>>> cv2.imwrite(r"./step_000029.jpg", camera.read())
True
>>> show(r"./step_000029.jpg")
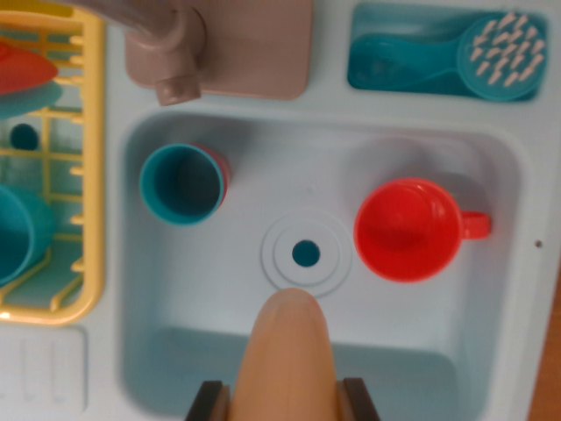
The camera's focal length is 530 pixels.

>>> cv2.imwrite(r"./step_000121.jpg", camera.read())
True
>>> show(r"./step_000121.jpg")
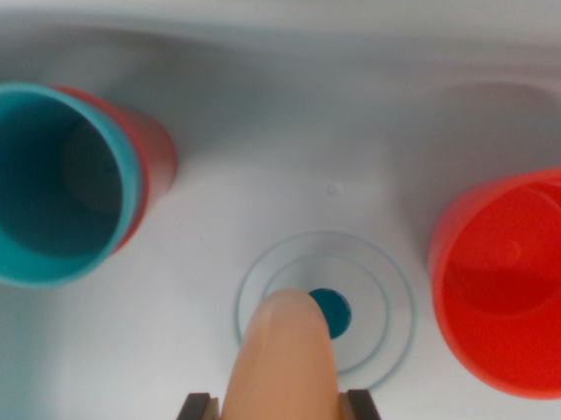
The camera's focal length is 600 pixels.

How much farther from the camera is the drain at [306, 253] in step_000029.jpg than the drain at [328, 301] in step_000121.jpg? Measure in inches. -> 5.6 inches
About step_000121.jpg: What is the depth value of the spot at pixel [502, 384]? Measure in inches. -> 6.0 inches
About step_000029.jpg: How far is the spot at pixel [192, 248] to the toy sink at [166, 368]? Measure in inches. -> 3.0 inches
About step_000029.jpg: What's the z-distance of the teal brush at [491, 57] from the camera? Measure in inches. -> 9.9 inches
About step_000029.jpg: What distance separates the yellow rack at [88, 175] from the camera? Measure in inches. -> 10.4 inches
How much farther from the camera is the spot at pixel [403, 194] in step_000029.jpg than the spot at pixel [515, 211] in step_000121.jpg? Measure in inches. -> 5.5 inches
